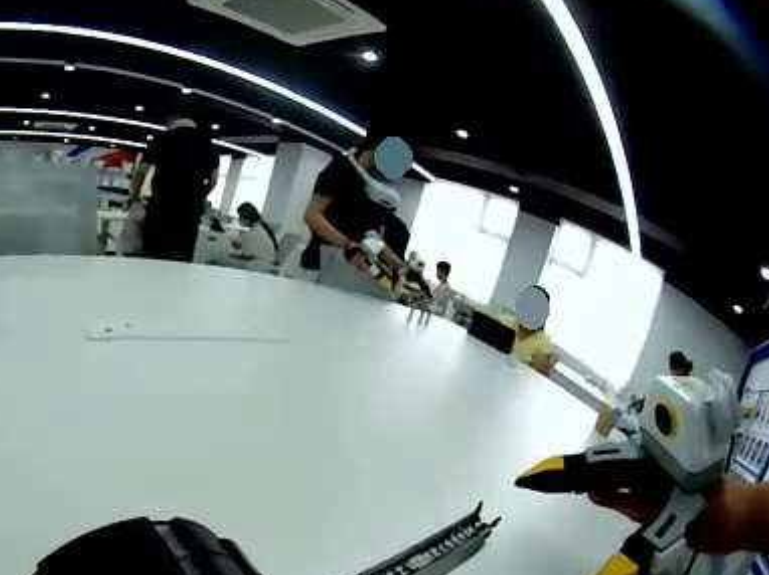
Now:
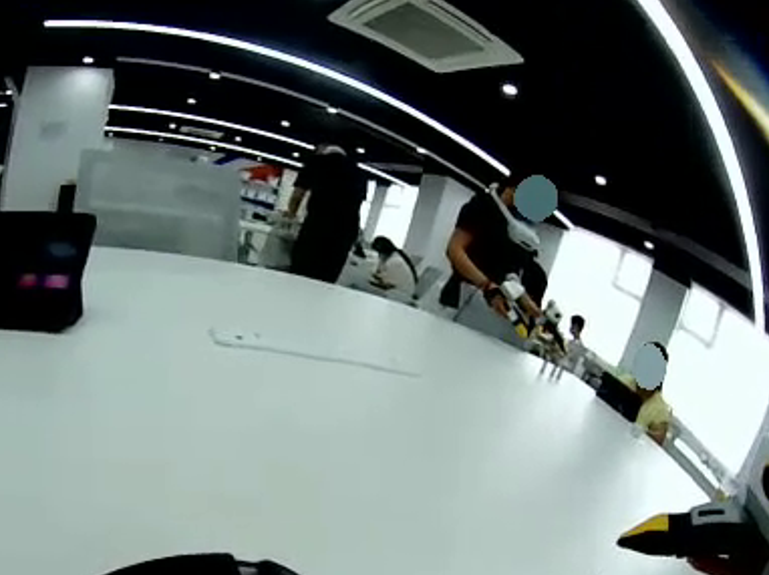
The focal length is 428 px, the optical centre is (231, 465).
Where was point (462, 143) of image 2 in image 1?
[320, 111]
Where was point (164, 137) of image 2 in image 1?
[18, 135]
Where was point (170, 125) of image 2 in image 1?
[24, 122]
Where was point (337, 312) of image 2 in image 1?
[204, 292]
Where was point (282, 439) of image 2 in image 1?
[166, 419]
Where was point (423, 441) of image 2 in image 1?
[298, 400]
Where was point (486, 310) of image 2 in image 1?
[347, 268]
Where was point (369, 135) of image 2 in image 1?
[224, 111]
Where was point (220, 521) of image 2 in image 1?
[125, 502]
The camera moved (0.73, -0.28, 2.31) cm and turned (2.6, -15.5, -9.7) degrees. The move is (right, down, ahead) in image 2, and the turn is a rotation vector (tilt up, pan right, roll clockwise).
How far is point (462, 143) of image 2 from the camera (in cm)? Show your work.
Match in image 1: (320, 111)
Lens distortion: too large to triangulate
Depth by eye ≈ 366.5 cm
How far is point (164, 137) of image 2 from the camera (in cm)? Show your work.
Match in image 1: (18, 135)
Lens distortion: too large to triangulate
Depth by eye ≈ 509.5 cm
